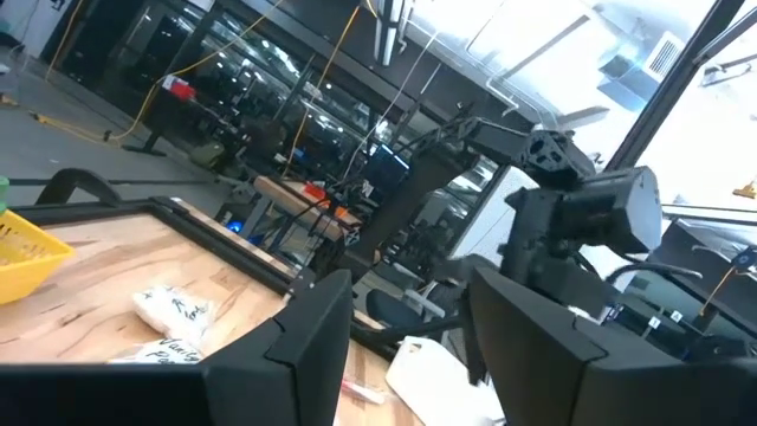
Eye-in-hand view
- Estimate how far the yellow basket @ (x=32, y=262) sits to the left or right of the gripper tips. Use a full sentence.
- In the left-right direction, the yellow basket is displaced from the claw by 31.1 centimeters left.
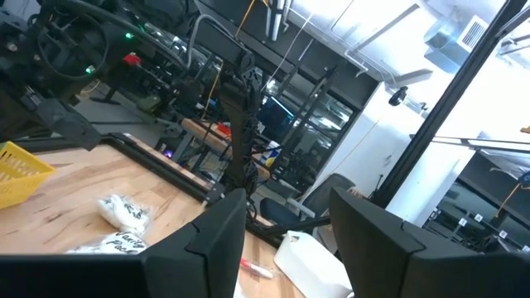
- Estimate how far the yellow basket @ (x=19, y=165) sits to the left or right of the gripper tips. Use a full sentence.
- In the left-right direction, the yellow basket is displaced from the claw by 35.4 centimeters left.
